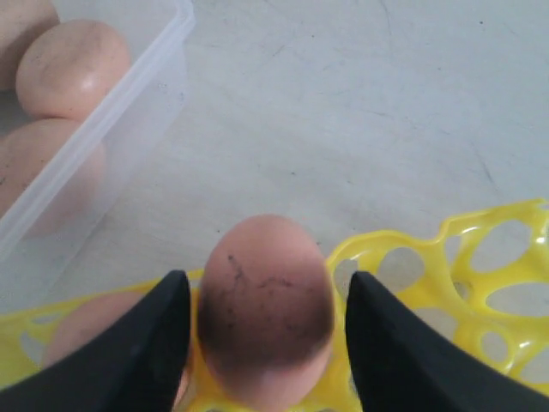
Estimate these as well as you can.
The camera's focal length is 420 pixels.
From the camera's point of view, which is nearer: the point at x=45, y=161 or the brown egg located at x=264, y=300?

Closer: the brown egg located at x=264, y=300

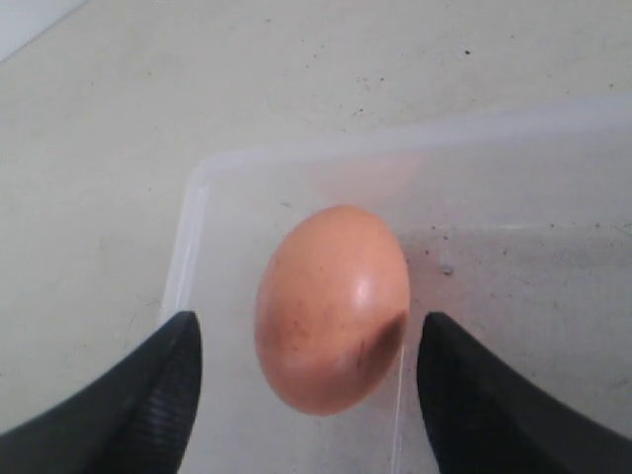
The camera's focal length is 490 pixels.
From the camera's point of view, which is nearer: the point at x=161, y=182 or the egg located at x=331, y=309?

Closer: the egg located at x=331, y=309

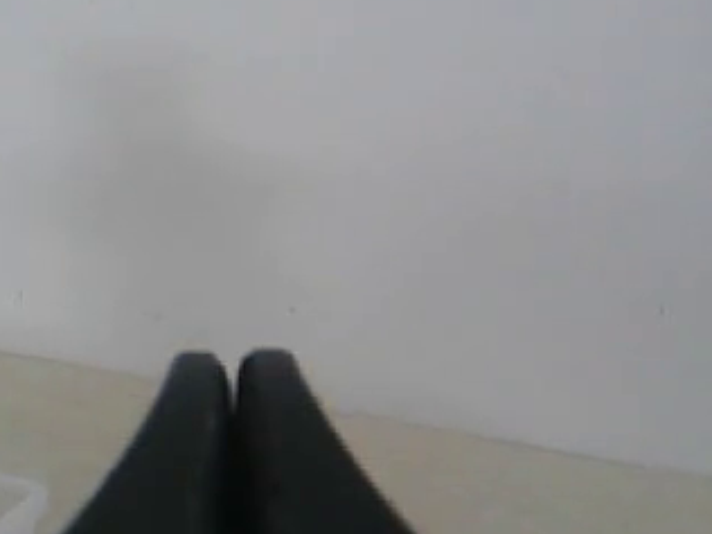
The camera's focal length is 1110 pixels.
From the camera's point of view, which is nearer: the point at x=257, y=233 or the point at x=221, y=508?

Closer: the point at x=221, y=508

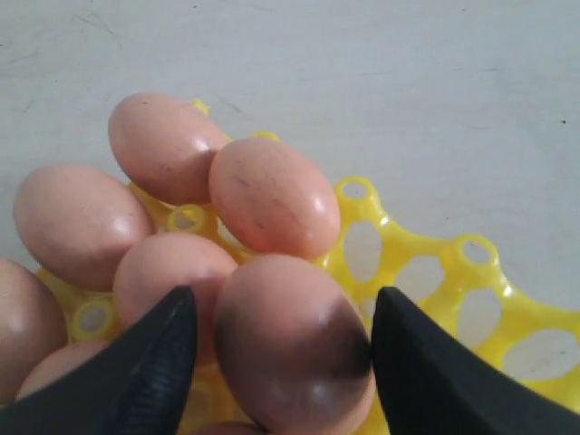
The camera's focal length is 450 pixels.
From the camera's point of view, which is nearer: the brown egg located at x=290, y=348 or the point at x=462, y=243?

Closer: the brown egg located at x=290, y=348

